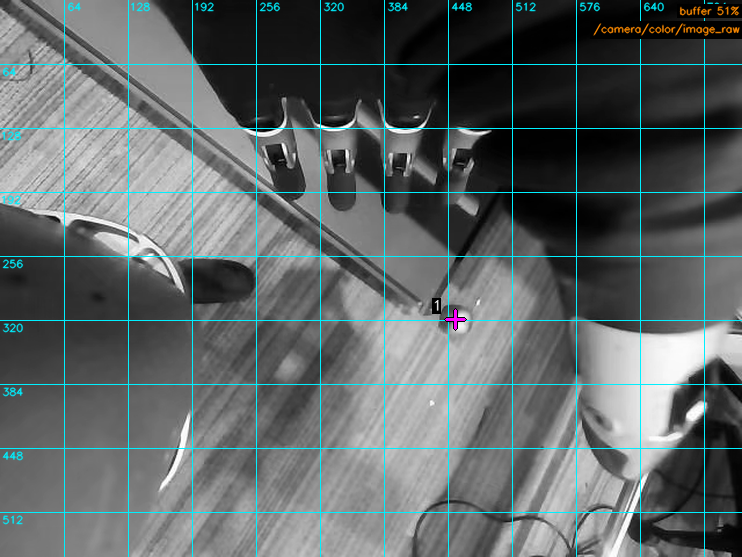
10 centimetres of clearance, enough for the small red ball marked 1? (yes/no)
yes
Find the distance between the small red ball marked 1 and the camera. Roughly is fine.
about 63 centimetres
